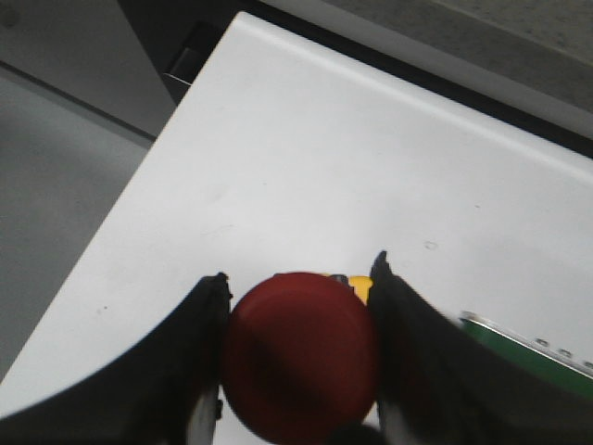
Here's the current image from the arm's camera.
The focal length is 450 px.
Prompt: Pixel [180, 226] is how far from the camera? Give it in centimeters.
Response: Pixel [180, 226] sits 34.5 centimeters from the camera.

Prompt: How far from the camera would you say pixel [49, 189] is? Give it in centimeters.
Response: The z-distance from the camera to pixel [49, 189] is 113.0 centimeters.

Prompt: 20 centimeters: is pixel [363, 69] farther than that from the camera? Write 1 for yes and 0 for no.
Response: 1

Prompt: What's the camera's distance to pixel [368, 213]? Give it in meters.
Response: The z-distance from the camera to pixel [368, 213] is 0.344 meters.

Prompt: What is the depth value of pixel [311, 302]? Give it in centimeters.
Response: Pixel [311, 302] is at a depth of 10.6 centimeters.

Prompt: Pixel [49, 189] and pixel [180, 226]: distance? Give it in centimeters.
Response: The real-world distance between pixel [49, 189] and pixel [180, 226] is approximately 94.4 centimeters.

